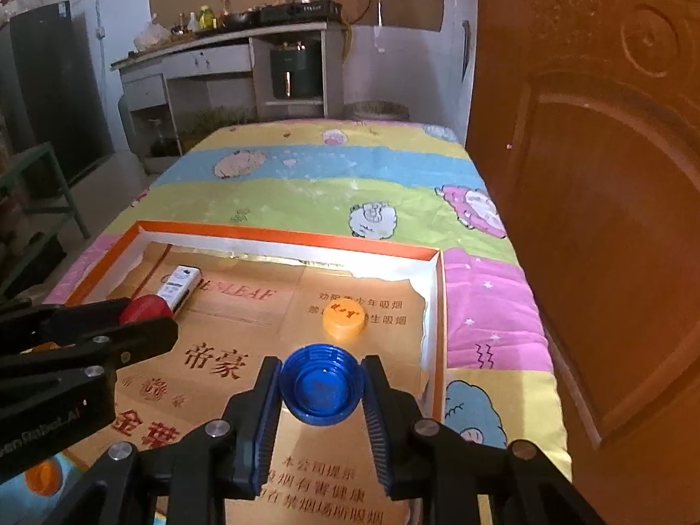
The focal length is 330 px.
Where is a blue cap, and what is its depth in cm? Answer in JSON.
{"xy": [322, 384], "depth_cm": 11.2}
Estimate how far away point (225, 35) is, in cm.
107.5
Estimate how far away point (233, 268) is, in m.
0.286
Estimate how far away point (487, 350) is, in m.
0.215
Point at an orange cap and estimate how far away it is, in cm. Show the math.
Position in the image: (342, 314)
Edges: (325, 307), (361, 330)
Apparent size = sqrt((361 - 325)^2 + (330 - 307)^2) = 43 px
Real size ≈ 3.0 cm
Depth = focal length * real size / apparent size = 330 * 3.0 / 43 = 23.0 cm
